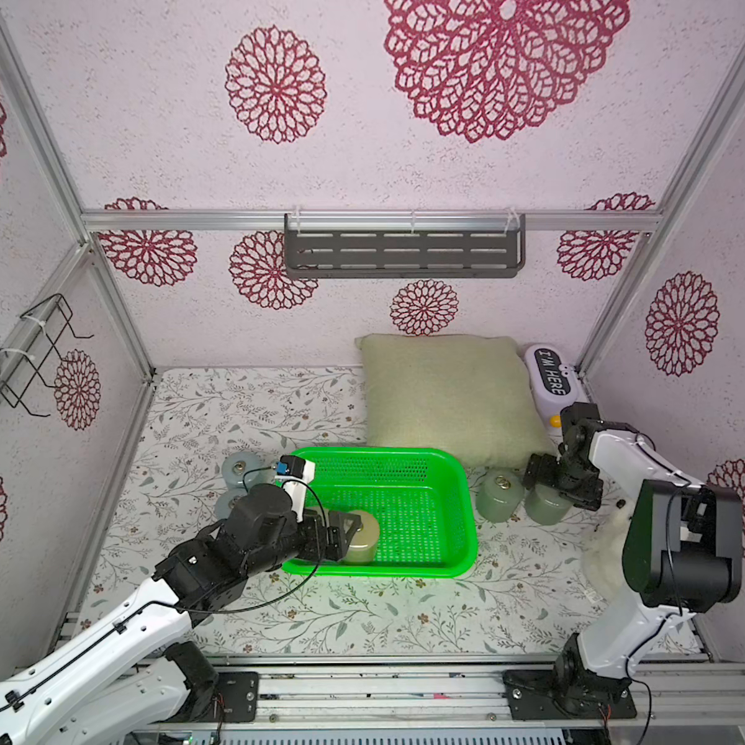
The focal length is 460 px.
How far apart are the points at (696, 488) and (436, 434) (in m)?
0.489
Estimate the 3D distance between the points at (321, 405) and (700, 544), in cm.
81.4
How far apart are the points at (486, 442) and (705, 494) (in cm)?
46.4
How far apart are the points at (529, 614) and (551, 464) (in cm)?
27.8
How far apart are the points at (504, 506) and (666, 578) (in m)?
0.431
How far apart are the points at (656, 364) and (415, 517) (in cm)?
62.6
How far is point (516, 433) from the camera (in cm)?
97.7
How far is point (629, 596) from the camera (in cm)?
55.3
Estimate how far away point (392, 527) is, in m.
0.953
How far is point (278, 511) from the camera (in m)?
0.550
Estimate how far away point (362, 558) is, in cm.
88.1
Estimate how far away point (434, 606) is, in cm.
85.1
